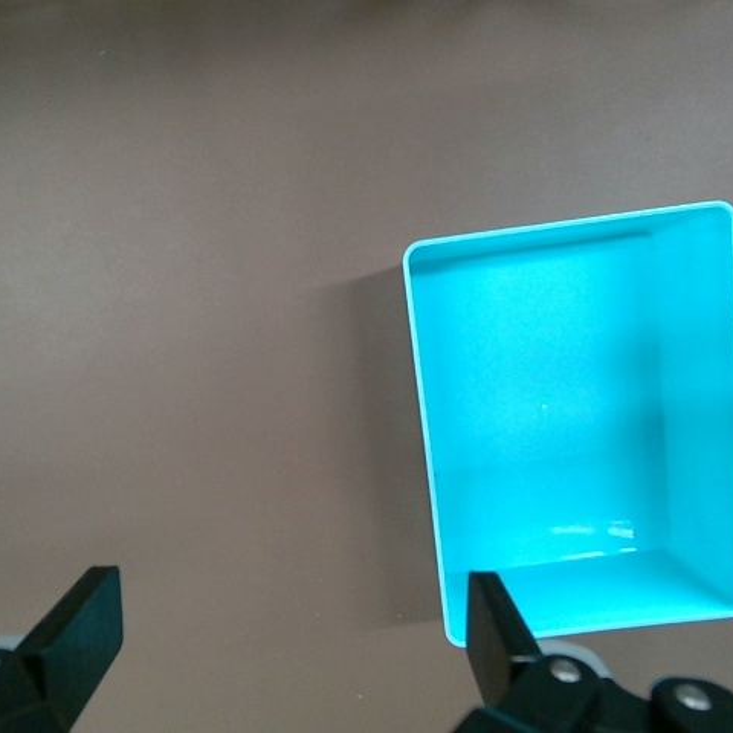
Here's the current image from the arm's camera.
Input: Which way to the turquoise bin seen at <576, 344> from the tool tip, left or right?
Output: Right!
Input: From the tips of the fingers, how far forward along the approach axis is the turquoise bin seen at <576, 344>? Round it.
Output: Around 0.38 meters to go.
